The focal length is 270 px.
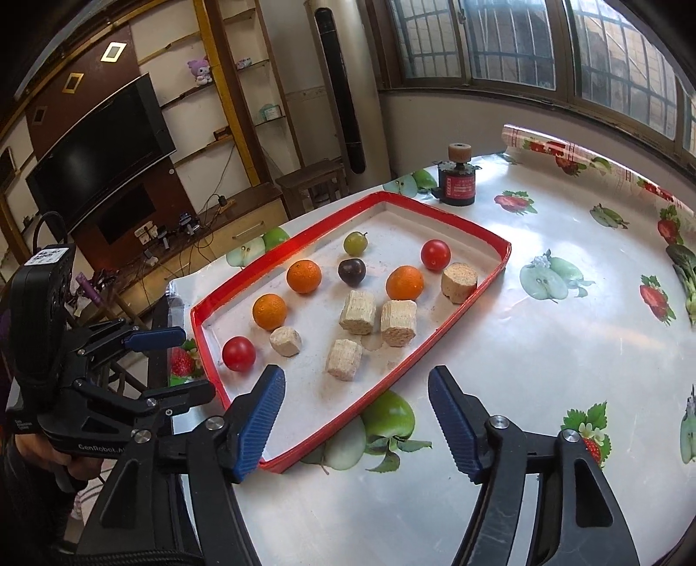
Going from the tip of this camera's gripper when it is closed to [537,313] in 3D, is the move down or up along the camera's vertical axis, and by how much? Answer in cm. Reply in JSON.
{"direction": "up", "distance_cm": 2.4}

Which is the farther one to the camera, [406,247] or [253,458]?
[406,247]

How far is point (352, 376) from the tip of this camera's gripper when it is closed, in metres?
0.071

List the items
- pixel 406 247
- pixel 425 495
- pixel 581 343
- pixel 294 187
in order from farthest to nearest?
1. pixel 294 187
2. pixel 406 247
3. pixel 581 343
4. pixel 425 495

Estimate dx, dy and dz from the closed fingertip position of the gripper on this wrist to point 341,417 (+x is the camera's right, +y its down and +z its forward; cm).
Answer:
(-0.9, 3.9, 3.1)

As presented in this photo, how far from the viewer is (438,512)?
0.125 m

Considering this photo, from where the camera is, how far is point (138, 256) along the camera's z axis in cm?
155.8

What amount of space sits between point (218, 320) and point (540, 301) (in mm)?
347

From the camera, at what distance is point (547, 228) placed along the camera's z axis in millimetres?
292

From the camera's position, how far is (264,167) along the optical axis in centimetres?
177.6

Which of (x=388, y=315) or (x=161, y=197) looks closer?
(x=388, y=315)

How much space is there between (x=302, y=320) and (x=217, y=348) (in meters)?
0.098

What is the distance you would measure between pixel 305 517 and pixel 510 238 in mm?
358

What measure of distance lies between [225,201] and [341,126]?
980mm

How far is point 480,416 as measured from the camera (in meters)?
0.077

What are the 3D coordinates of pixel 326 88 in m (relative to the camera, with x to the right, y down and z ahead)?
(-0.203, -1.497, 1.456)

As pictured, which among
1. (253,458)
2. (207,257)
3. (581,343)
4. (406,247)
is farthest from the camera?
(207,257)

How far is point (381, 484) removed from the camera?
5.79 inches

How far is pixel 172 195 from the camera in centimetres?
154.8

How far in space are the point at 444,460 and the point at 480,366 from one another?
79 mm

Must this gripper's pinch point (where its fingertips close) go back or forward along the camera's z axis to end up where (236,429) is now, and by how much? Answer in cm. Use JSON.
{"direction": "back", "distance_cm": 6.0}

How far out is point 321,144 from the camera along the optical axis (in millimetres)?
1885

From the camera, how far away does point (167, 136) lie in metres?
1.215

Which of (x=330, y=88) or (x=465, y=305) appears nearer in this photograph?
(x=465, y=305)

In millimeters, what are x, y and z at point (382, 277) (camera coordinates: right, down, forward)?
(29, -23, 278)

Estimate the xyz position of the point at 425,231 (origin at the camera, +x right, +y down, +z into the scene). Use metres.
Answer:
(0.088, -0.085, 0.318)

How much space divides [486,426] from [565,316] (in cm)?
20.8
